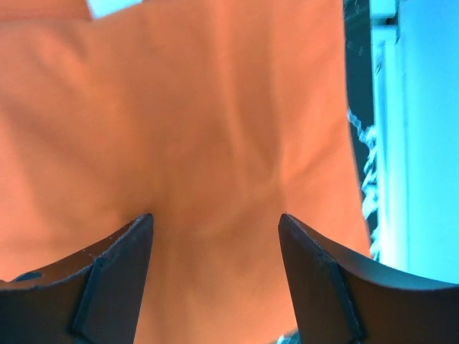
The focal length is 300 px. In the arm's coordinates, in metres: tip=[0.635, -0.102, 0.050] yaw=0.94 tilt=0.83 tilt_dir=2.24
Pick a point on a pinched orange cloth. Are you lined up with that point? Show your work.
Pinched orange cloth: pixel (194, 110)
Where the gripper would land, going straight down: (209, 216)
Gap right in the picture ≈ -0.008 m
Gap up in the picture ≈ 0.055 m
Picture right, in the arm's axes = (cos(yaw), sin(yaw)) = (cos(0.94), sin(0.94)) = (0.590, 0.808)
Picture up, in the arm's axes = (-sin(yaw), cos(yaw)) = (-0.808, 0.590)
Move = gap right × picture right + gap up × picture up = -0.008 × (0.590, 0.808) + 0.055 × (-0.808, 0.590) = (-0.049, 0.026) m
Target = tip + move = (0.635, -0.102) + (-0.049, 0.026) = (0.586, -0.076) m
Length of the move = √((-0.049)² + 0.026²) = 0.055 m
Lined up (within 0.02 m)? 0.055 ≥ 0.02, so no
